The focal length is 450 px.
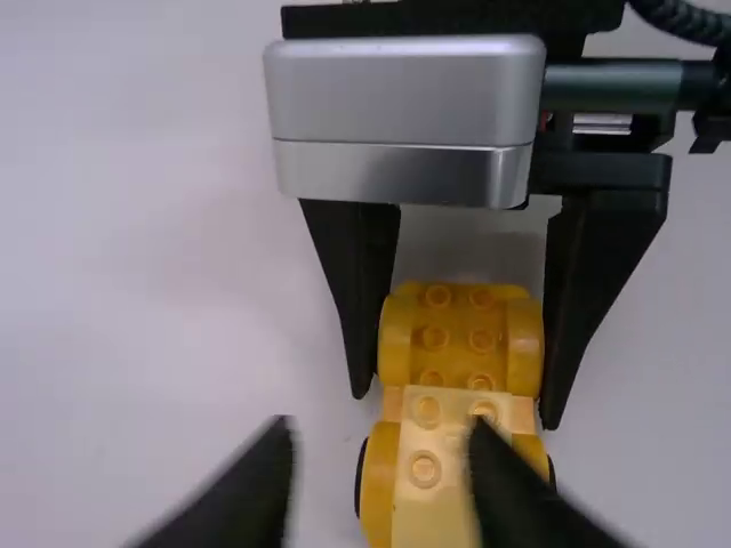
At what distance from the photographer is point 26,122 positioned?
0.930 ft

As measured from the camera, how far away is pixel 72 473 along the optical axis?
0.179 metres

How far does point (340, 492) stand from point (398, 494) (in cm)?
4.2

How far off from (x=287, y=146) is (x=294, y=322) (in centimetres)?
10.5

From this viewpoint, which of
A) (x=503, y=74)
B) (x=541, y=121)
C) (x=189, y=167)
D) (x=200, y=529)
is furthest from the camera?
(x=189, y=167)

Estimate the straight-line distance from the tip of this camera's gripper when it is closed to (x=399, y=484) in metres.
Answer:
0.042

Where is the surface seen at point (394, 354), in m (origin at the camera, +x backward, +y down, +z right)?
(-0.147, 0.025, 0.006)

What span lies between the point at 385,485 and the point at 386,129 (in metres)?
0.098

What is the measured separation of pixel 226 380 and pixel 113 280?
84 mm

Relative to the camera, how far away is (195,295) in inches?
8.14

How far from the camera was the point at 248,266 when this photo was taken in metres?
0.209

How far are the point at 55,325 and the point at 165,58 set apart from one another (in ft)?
0.608

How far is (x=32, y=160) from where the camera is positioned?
26.7 cm

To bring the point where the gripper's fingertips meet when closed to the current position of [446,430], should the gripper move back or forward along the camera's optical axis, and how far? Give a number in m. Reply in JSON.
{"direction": "forward", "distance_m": 0.036}

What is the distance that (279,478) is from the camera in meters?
0.074

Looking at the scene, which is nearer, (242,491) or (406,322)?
(242,491)

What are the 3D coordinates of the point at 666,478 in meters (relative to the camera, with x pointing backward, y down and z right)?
(-0.149, 0.068, 0.098)

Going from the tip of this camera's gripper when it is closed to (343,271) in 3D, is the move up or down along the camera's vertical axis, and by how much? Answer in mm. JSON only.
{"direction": "up", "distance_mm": 37}

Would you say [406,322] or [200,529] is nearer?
[200,529]

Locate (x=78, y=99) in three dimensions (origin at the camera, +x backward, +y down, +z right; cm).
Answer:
(-28.5, -11.5, -19.2)

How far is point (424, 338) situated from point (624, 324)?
0.083 metres

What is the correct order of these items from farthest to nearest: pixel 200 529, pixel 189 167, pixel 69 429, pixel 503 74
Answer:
pixel 189 167 → pixel 69 429 → pixel 503 74 → pixel 200 529

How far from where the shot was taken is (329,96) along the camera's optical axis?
0.095 m

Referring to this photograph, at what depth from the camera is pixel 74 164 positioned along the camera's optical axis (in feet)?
0.848

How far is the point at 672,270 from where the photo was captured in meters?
0.179

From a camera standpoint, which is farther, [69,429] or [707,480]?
[69,429]

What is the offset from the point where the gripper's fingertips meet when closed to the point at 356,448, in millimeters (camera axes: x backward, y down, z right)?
(-72, 29, -7)
